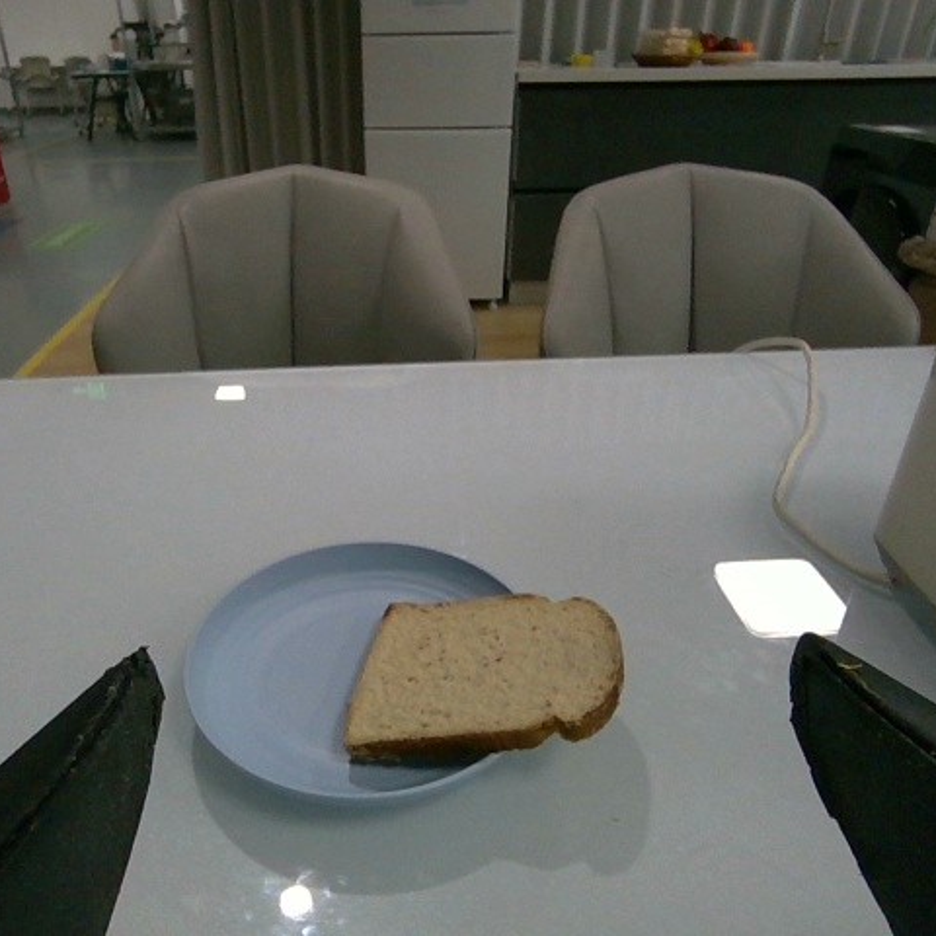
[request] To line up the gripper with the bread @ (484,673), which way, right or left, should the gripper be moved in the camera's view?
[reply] right
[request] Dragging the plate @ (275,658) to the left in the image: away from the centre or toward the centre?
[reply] away from the centre
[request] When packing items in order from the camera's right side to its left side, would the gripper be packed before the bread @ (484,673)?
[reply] no
